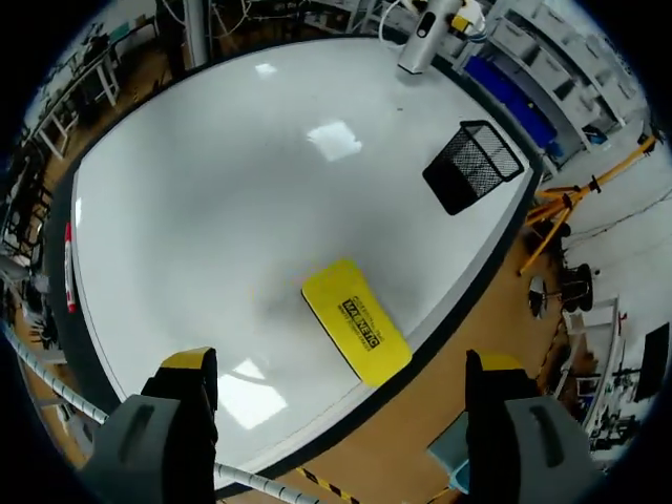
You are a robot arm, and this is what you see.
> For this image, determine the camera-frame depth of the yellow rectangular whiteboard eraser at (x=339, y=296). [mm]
That's 181 mm.
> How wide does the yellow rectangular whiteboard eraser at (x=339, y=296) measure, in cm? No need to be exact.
About 5 cm, judging by the image.
